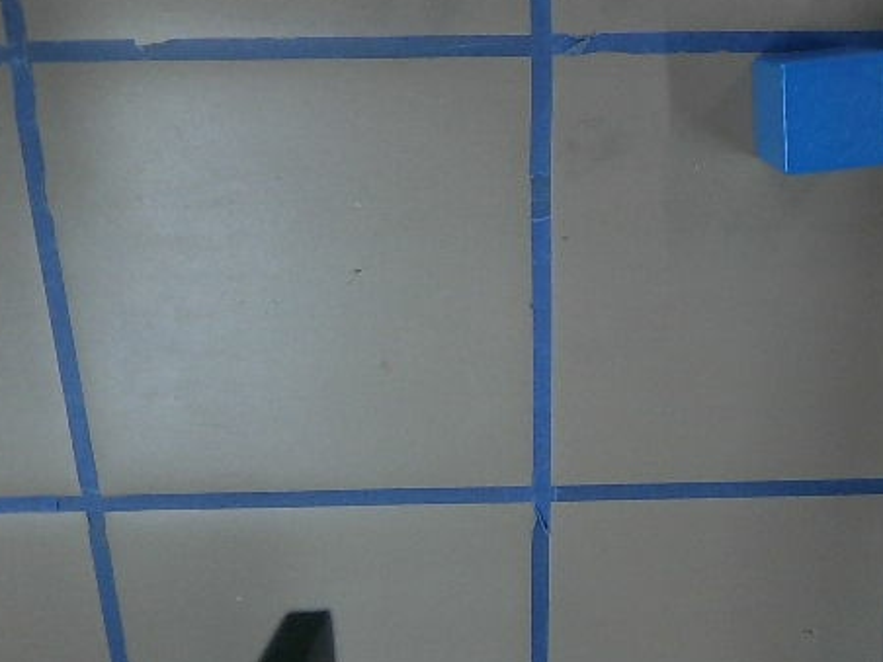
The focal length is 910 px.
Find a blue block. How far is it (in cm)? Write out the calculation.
Position in the image: (821, 102)
Edge pixels: (823, 51), (823, 170)
Apparent span = 170 − 51 = 119 px
True span ≈ 5.1 cm
Distance from the camera = focal length × true span ÷ apparent span = 910 × 5.1 ÷ 119 = 39.0 cm
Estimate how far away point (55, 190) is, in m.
0.443
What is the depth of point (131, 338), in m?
0.467
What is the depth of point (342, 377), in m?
0.477
